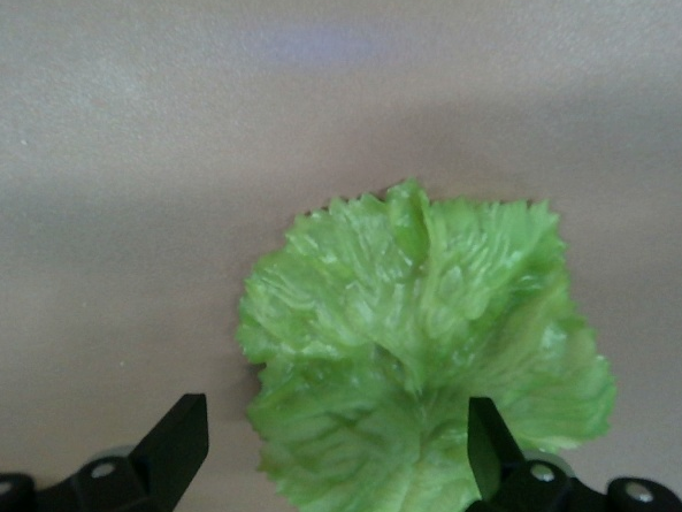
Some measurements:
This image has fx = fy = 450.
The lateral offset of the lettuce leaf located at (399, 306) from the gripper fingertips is 2 centimetres to the right.
